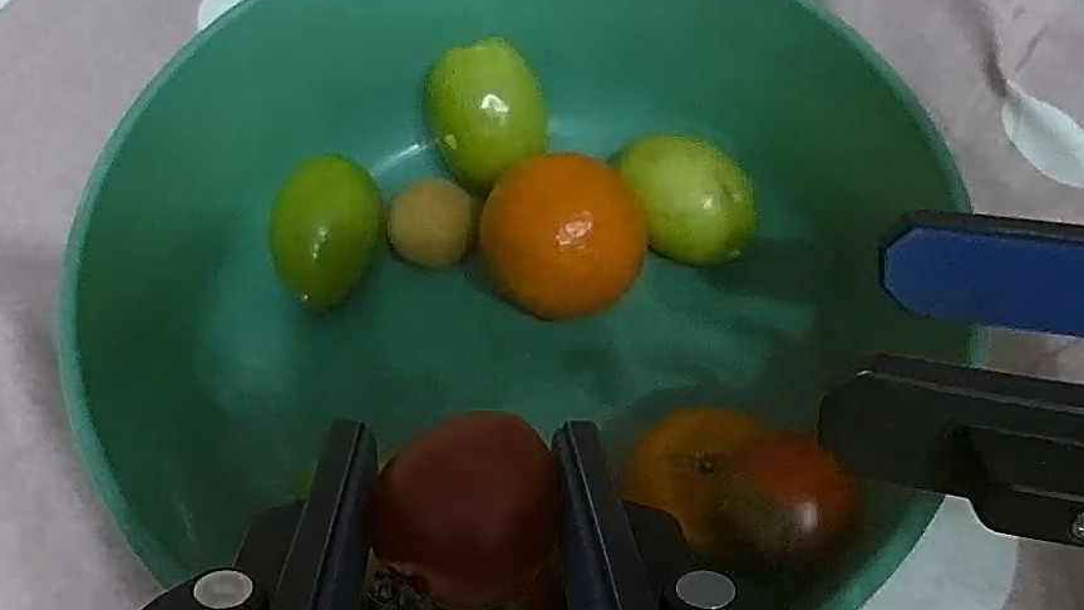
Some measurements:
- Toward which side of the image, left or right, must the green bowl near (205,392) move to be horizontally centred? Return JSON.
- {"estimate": "right"}
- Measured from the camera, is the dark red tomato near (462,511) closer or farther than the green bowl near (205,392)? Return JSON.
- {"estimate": "closer"}
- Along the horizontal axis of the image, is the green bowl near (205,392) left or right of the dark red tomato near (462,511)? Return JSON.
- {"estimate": "left"}
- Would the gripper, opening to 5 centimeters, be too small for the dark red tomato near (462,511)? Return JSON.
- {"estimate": false}
